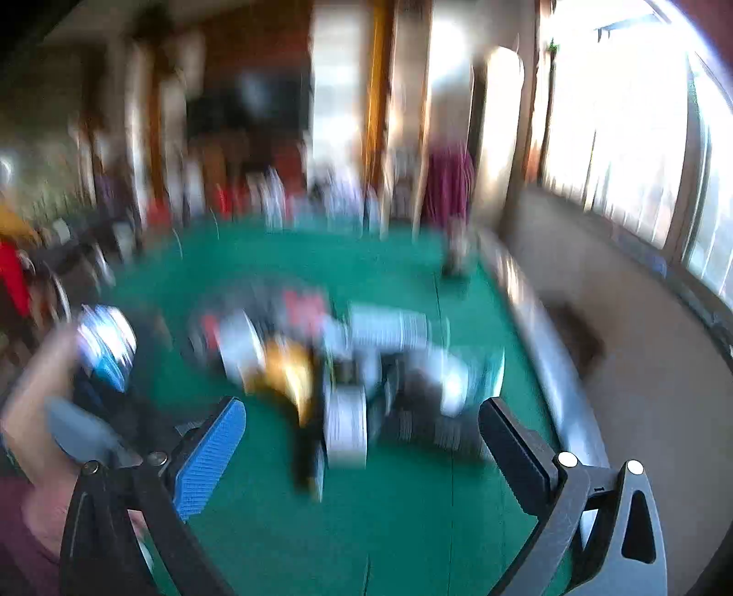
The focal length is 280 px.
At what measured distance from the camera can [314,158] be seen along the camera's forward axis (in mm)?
2025

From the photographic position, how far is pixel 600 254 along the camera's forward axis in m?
0.858

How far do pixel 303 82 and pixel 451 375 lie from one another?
2.293m

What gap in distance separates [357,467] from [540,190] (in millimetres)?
1763

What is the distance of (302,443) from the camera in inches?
9.42

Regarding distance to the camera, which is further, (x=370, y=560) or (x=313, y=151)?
(x=313, y=151)

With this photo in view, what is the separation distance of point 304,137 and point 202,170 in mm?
1069

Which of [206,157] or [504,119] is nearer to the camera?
[504,119]

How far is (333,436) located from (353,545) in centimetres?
9.8

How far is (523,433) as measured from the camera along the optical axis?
0.078 meters

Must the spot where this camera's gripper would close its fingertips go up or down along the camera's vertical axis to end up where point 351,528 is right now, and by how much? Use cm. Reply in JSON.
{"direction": "down", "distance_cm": 13.1}

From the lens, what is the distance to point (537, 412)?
270mm

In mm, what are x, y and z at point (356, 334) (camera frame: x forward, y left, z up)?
(302, 6, -18)

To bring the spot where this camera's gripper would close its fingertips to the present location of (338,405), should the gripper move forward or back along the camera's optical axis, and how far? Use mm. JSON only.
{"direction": "forward", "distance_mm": 114}

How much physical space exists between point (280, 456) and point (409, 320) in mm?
209

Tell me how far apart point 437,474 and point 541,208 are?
1667 mm

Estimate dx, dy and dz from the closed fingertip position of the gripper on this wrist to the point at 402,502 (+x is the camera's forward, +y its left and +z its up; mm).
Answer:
(69, -33, -118)

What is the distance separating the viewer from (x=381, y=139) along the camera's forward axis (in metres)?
1.853

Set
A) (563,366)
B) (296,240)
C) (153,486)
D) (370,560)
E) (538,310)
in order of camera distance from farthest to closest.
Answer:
(296,240) > (538,310) > (563,366) > (370,560) > (153,486)

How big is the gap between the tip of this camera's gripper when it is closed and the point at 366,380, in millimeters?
156

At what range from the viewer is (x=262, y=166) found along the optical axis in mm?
2039

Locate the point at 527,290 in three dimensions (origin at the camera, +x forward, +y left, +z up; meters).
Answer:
(0.483, -0.323, 0.054)

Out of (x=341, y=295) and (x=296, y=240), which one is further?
(x=296, y=240)

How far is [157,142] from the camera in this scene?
72.68 inches

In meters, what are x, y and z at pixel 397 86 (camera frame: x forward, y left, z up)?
(1.556, -0.261, 1.704)

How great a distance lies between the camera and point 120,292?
0.400 meters

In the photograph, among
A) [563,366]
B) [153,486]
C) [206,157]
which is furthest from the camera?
[206,157]
